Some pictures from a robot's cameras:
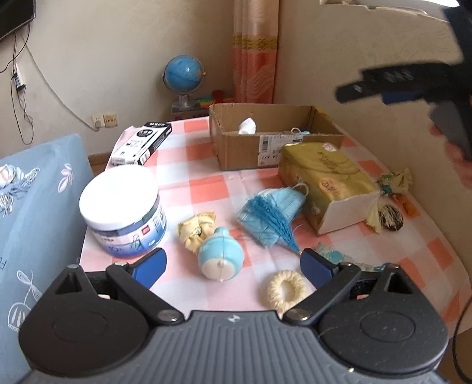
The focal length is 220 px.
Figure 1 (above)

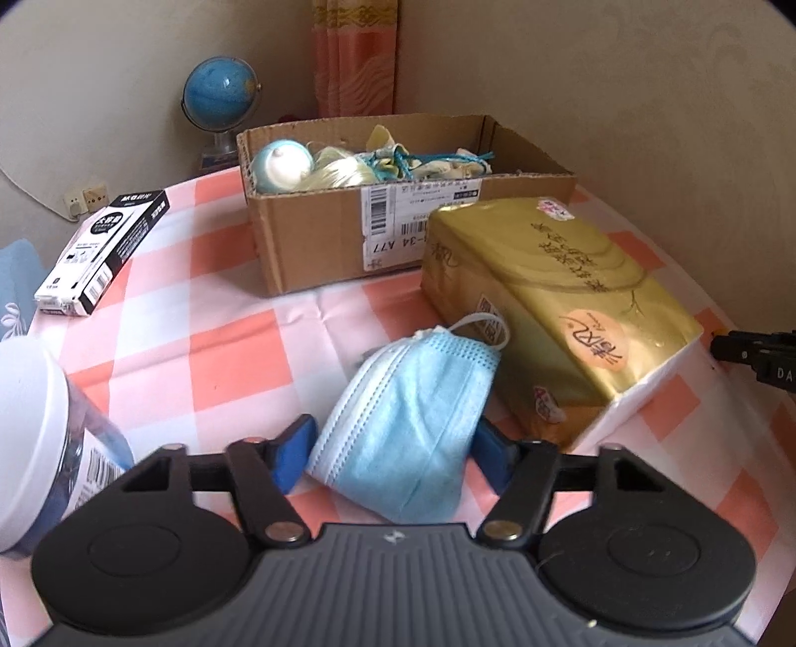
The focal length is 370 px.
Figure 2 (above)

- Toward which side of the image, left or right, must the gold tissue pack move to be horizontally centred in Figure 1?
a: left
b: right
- a
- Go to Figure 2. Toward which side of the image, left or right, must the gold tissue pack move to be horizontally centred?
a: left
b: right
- a
